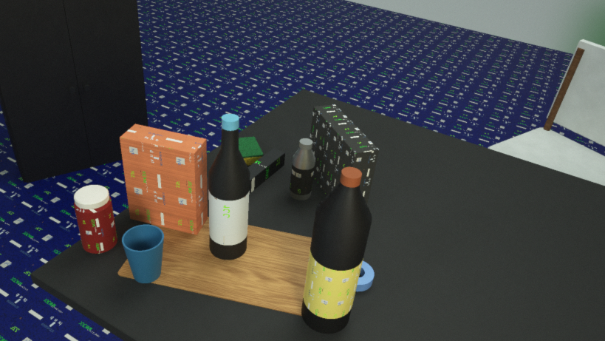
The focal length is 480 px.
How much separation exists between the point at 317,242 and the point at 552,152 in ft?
5.002

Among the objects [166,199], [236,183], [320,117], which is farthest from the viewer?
[320,117]

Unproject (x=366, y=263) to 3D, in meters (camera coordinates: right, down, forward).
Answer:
(0.128, 0.187, 0.965)

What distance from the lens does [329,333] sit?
839mm

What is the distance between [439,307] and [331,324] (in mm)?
230

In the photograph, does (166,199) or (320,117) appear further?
(320,117)

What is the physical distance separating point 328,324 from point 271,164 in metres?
0.481

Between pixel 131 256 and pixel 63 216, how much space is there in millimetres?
1347

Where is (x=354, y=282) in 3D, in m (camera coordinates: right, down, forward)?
(0.086, 0.184, 0.788)

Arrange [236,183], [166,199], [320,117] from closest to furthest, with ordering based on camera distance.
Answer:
[236,183] < [166,199] < [320,117]

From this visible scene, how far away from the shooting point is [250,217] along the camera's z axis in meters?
1.078

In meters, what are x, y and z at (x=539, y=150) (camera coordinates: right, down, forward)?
(0.941, -0.079, 1.908)

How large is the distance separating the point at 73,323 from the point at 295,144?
3.145 ft

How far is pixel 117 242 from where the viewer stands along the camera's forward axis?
0.972 metres

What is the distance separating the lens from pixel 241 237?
94.2cm

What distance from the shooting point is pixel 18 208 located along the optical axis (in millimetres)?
2002

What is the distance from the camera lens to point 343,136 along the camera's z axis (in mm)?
1060

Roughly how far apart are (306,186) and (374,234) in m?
0.193

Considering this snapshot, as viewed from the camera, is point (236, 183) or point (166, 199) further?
point (166, 199)

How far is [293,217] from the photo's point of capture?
1.091m

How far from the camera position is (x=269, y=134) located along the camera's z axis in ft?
4.560

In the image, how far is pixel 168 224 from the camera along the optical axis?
39.81 inches
